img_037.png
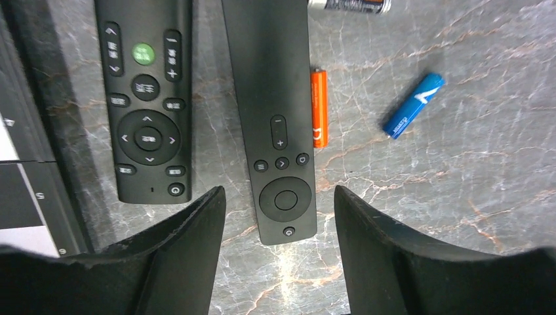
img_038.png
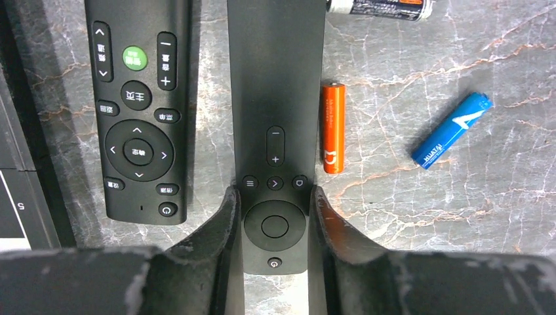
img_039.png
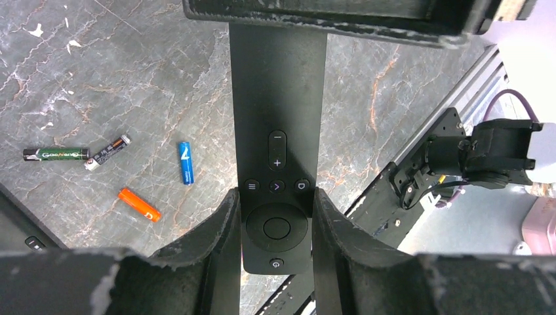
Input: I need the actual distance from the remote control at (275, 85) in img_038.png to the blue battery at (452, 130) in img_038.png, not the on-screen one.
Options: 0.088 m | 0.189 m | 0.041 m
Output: 0.088 m
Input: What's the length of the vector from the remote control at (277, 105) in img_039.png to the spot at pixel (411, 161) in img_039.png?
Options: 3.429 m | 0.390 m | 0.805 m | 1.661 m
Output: 0.390 m
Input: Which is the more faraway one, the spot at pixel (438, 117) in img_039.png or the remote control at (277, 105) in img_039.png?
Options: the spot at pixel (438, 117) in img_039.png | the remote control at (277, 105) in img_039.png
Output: the spot at pixel (438, 117) in img_039.png
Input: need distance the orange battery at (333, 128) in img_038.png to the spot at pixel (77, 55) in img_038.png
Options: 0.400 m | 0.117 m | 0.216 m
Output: 0.117 m
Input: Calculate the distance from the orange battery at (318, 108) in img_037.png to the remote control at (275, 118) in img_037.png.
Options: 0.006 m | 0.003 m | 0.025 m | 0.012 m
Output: 0.025 m
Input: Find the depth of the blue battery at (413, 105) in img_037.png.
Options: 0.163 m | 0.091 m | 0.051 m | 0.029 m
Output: 0.163 m
